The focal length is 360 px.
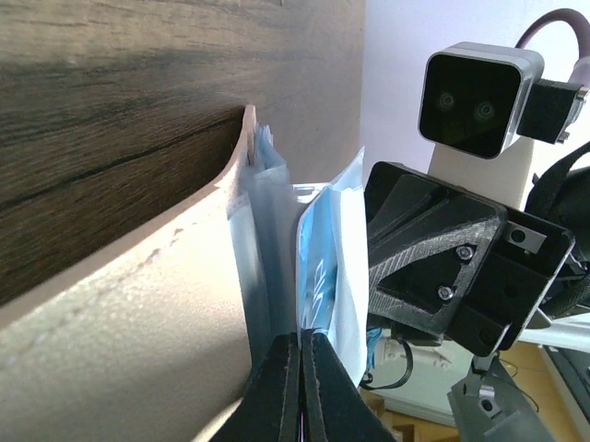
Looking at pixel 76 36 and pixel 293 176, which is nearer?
pixel 76 36

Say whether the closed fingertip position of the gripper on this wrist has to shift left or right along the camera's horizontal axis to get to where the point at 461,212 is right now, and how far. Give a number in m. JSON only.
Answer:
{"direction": "right", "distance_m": 0.069}

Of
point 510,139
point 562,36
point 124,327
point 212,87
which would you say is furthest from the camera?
point 562,36

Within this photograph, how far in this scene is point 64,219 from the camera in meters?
0.070

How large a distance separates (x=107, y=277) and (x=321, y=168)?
0.273 metres

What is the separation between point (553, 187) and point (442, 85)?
10.5cm

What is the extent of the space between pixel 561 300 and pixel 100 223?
0.296m

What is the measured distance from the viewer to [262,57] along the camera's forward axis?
162mm

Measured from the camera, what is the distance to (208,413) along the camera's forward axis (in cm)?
8.1

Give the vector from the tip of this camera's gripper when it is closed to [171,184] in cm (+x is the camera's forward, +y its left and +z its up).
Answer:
(0.9, 3.7, 4.6)

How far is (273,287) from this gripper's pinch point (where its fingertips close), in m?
0.019

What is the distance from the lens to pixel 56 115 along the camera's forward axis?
0.066 m

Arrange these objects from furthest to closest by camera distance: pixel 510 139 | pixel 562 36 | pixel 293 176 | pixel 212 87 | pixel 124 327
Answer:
pixel 562 36
pixel 293 176
pixel 510 139
pixel 212 87
pixel 124 327

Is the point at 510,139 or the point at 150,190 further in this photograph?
the point at 510,139

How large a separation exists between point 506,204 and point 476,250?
3.9cm

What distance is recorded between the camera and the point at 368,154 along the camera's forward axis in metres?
0.682

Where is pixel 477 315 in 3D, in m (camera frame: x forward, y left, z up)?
(0.168, -0.083, -0.043)

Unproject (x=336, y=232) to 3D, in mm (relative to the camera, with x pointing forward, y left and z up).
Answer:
(102, -11, -2)

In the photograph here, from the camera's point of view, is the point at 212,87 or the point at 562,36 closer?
the point at 212,87

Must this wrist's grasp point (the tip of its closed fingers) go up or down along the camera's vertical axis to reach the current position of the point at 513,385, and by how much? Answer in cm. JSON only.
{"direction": "down", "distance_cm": 35.1}

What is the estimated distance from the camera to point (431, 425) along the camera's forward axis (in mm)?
3374

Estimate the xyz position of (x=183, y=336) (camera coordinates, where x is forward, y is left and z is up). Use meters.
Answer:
(0.073, 0.023, -0.023)

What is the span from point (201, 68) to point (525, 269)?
6.23 inches

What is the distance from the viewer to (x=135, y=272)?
6.2 cm

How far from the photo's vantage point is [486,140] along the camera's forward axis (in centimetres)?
15.9

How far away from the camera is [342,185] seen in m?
0.105
